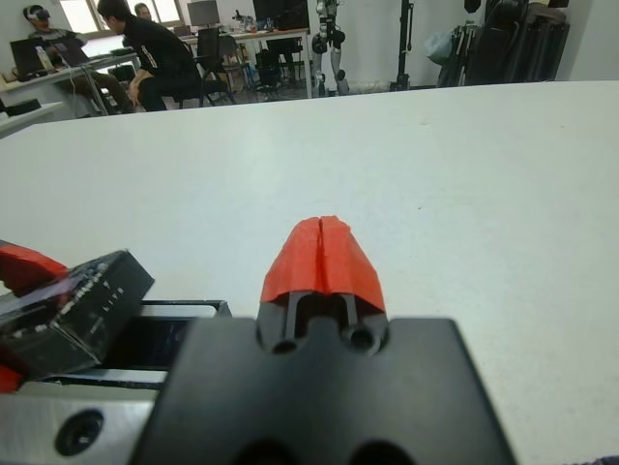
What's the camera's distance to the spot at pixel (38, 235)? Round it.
27 cm

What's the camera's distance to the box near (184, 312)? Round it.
15 cm

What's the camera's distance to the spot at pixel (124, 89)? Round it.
275 cm

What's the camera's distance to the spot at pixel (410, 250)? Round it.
20 cm

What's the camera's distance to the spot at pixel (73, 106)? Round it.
259 cm

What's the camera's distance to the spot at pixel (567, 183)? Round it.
25 cm

